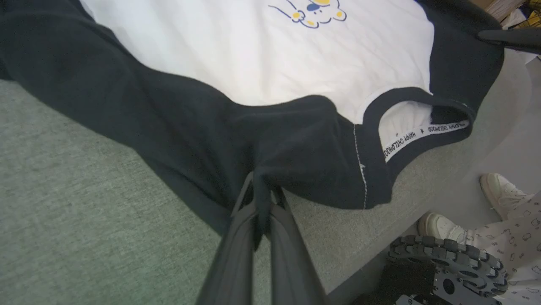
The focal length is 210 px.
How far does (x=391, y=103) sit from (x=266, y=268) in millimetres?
167

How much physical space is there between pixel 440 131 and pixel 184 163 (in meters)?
0.225

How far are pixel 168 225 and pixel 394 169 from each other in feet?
0.554

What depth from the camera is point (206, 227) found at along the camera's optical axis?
11.8 cm

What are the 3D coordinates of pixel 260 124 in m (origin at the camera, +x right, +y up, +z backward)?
(-0.006, 0.014, -0.132)

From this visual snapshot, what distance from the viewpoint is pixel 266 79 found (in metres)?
0.155

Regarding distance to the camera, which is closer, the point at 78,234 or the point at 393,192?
the point at 78,234

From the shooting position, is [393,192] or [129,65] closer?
[129,65]

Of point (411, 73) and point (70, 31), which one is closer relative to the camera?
point (70, 31)

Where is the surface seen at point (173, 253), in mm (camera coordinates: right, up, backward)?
(-51, -57, -110)

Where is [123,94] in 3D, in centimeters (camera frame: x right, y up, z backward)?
(-8.6, 3.1, -12.1)

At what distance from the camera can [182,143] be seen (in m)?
0.124

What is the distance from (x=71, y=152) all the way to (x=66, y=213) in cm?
3.2

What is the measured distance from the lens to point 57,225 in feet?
0.321

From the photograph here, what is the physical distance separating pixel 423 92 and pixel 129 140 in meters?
0.242

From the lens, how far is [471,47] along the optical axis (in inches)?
9.11

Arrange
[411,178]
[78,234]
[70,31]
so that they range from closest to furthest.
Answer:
[78,234]
[70,31]
[411,178]

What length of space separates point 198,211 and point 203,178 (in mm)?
18

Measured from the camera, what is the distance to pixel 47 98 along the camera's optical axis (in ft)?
0.369

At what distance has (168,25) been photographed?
15.1cm

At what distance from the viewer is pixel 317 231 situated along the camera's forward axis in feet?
0.456

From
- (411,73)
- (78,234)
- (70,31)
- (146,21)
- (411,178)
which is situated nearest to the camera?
(78,234)

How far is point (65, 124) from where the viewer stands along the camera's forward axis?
0.365 ft
